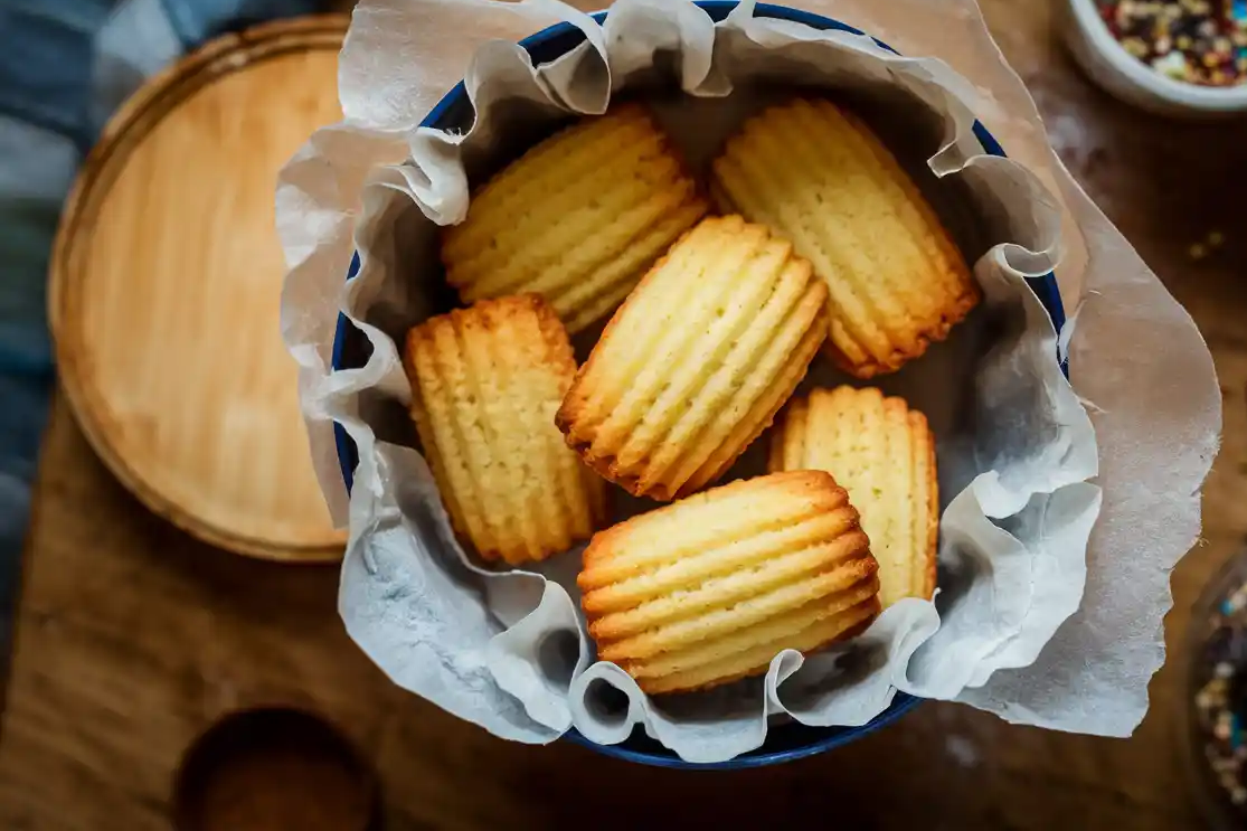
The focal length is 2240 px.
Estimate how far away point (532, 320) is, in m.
0.51
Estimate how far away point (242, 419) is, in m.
0.56
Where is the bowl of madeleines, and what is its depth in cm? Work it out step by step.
Pixel: (696, 384)
Edges: (601, 15), (763, 763)
Size in the image = √((763 - 601)² + (763 - 15)²) = 765 px
True size ≈ 17.3 cm
Distance = focal length × true size / size in the image = 2240 × 17.3 / 765 = 50.7 cm
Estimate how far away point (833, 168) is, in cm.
51.2
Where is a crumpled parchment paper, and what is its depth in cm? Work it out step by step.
Pixel: (981, 387)
Edges: (283, 192), (1198, 520)
Size in the image = √((1198 - 283)² + (520 - 192)²) = 972 px
True size ≈ 21.9 cm
Distance = focal length × true size / size in the image = 2240 × 21.9 / 972 = 50.5 cm
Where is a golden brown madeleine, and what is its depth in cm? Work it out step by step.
Pixel: (727, 581)
Edges: (588, 620), (867, 544)
Size in the image = √((867 - 588)² + (620 - 544)²) = 289 px
True size ≈ 6.3 cm
Distance = focal length × true size / size in the image = 2240 × 6.3 / 289 = 48.8 cm
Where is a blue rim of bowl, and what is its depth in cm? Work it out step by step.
Pixel: (782, 734)
Edges: (603, 13), (748, 767)
Size in the image = √((748 - 603)² + (767 - 13)²) = 768 px
True size ≈ 17.1 cm
Distance = focal length × true size / size in the image = 2240 × 17.1 / 768 = 49.9 cm
